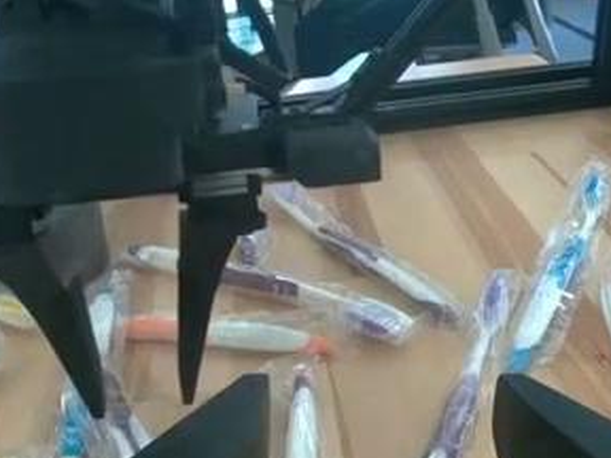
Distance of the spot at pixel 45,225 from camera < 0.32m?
Yes.

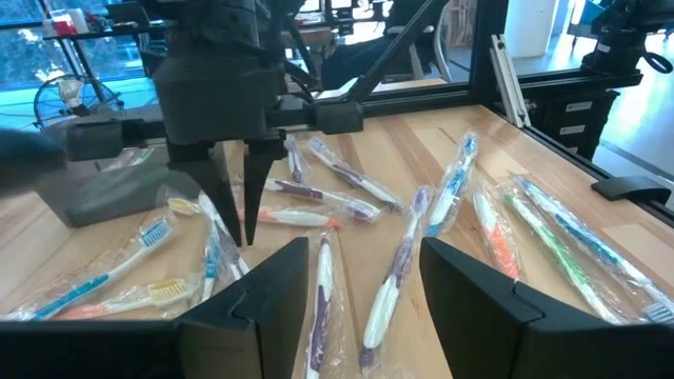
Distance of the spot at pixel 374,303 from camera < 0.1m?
No.

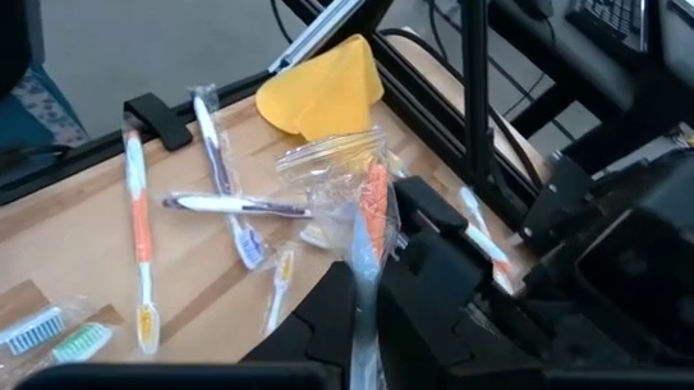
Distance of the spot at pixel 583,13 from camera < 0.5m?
No.

